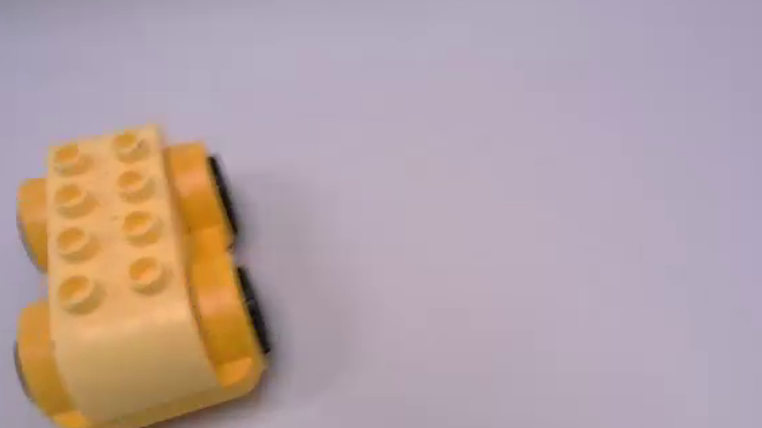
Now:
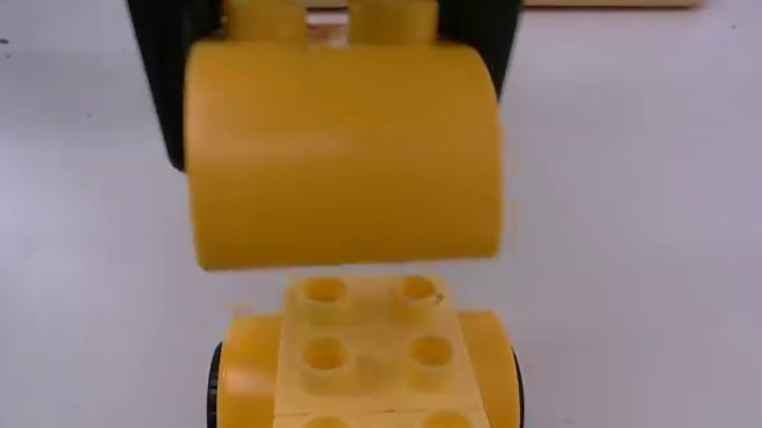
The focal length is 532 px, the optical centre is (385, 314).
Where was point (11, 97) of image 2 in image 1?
out of view
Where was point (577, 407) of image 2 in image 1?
[286, 212]
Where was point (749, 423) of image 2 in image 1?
[397, 195]
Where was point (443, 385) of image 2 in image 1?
[139, 208]
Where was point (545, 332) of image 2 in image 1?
[264, 168]
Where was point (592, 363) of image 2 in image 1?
[297, 182]
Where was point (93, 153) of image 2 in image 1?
out of view
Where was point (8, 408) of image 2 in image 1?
out of view
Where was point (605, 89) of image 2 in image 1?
out of view
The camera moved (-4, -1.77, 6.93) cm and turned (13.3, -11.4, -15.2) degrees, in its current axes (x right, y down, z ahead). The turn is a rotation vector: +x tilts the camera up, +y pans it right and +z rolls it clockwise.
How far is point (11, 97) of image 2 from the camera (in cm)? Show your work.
Match in image 1: out of view, so can't triangulate
Estimated depth ≈ 25.2 cm
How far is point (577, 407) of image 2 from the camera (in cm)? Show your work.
Match in image 1: (286, 212)
Lens distortion: small
Without the rotation = (286, 212) rotated by (-13.3, 11.4, 15.2) degrees = (406, 328)
Disparity in x = 406 - 577 = -171 px
Pixels from centre = 406 - 385 = 21 px
Depth = (focal length * move right - pixels from centre * move ahead) / disparity = (532 * (-4) - 21 * 6.93) / (-171) = (-2128 - 145.53) / (-171) = -2273.53 / (-171) = 13.3 cm
